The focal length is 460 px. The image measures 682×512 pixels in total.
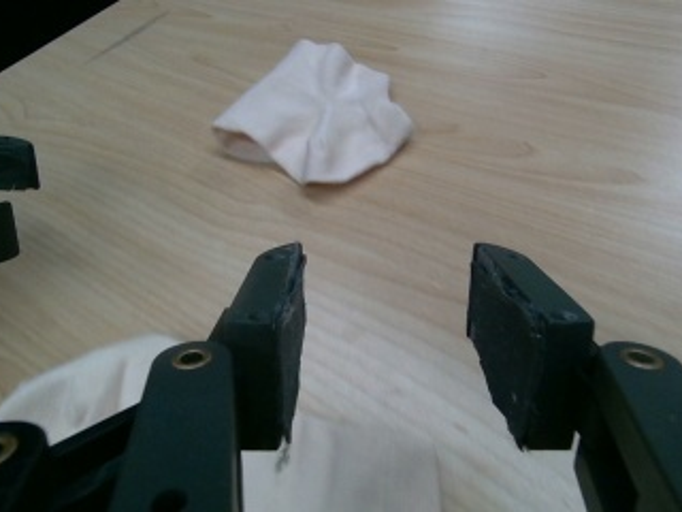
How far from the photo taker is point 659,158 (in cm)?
21.0

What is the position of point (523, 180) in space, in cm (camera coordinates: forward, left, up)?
(21.8, -8.7, 3.6)

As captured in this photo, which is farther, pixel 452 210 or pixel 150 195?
pixel 150 195

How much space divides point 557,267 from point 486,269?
0.110 meters

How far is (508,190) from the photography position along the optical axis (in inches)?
8.46

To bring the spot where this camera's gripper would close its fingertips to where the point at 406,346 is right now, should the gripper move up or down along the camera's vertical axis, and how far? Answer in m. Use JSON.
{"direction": "down", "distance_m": 0.026}

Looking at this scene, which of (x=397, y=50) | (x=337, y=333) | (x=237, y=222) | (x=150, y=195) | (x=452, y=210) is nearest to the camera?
(x=337, y=333)

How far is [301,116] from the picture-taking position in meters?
0.250

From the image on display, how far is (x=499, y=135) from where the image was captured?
238mm

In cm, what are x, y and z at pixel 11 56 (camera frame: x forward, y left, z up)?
(47.9, 33.9, 20.5)

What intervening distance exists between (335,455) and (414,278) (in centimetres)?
7.7

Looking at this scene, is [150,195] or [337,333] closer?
[337,333]

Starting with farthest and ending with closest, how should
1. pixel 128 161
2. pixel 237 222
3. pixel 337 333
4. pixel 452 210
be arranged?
pixel 128 161, pixel 237 222, pixel 452 210, pixel 337 333

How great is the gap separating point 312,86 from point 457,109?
8.2 cm

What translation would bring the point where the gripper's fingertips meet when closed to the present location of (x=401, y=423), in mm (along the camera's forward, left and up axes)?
(48, -10, -50)

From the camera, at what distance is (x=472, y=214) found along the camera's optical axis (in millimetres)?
211

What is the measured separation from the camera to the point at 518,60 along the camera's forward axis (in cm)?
27.5

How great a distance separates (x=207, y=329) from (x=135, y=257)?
6.6 centimetres

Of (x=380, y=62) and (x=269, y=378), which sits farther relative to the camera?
(x=380, y=62)

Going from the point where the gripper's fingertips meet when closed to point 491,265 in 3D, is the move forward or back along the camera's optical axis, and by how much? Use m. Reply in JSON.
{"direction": "back", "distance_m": 0.020}

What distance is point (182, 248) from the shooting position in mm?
231

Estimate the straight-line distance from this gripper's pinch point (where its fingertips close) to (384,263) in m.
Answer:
0.091

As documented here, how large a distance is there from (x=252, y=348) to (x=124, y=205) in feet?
0.714

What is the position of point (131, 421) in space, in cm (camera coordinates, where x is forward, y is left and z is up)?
(6.7, 3.0, -2.4)

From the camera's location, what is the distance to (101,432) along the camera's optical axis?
65 millimetres

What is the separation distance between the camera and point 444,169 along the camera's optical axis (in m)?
0.231

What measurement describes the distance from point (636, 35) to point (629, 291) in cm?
18.6
